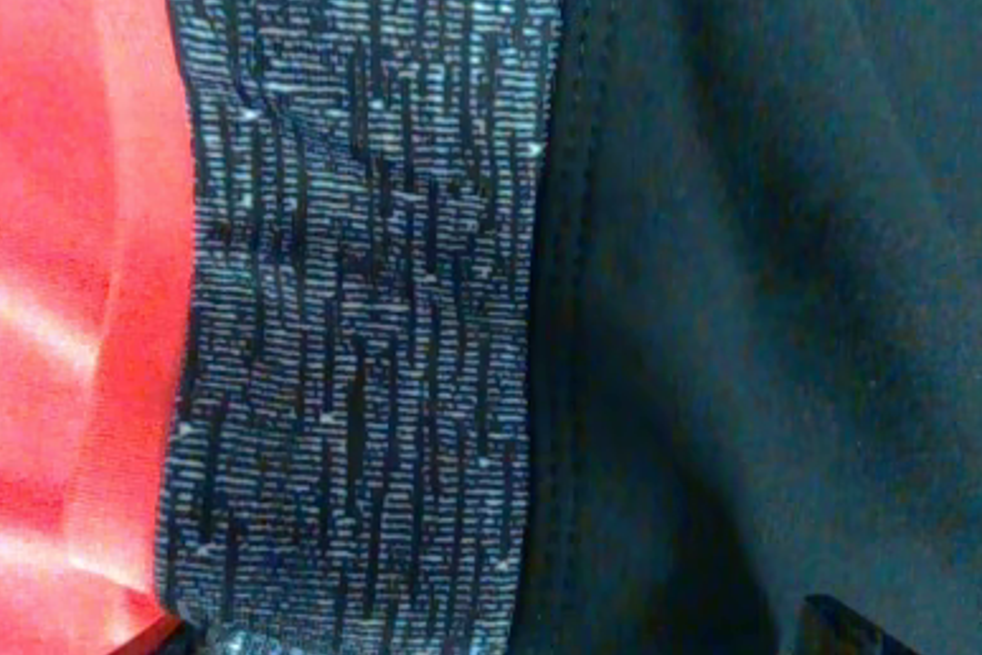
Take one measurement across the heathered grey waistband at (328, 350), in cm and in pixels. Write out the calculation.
Real size: about 3.9 cm
Edges: (189, 350), (523, 350)
Size in the image = 523 - 189 = 334 px
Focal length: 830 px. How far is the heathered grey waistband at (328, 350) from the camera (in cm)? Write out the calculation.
Depth = focal length * real size / size in the image = 830 * 3.9 / 334 = 9.7 cm
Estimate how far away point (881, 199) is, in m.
0.105
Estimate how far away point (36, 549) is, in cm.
9.6
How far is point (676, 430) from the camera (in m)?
0.106
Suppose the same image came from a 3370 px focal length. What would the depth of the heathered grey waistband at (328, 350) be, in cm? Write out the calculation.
Depth = focal length * real size / size in the image = 3370 * 3.9 / 334 = 39.4 cm
